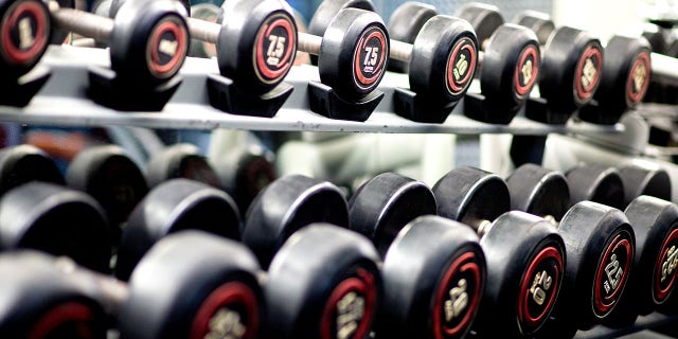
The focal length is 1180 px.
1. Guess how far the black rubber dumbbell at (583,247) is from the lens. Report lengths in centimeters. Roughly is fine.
The black rubber dumbbell at (583,247) is at a depth of 152 centimeters.
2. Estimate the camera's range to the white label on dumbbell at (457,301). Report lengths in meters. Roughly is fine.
The camera is separated from the white label on dumbbell at (457,301) by 1.37 meters.
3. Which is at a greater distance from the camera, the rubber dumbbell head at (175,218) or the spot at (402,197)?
Between the rubber dumbbell head at (175,218) and the spot at (402,197), the one lying at greater depth is the spot at (402,197).
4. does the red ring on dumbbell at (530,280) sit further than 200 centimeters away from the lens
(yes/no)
no
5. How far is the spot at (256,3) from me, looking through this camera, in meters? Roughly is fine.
The distance from the camera to the spot at (256,3) is 1.41 meters.
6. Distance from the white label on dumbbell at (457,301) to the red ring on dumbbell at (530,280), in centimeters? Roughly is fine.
A string stretched from the red ring on dumbbell at (530,280) to the white label on dumbbell at (457,301) would measure 13 centimeters.
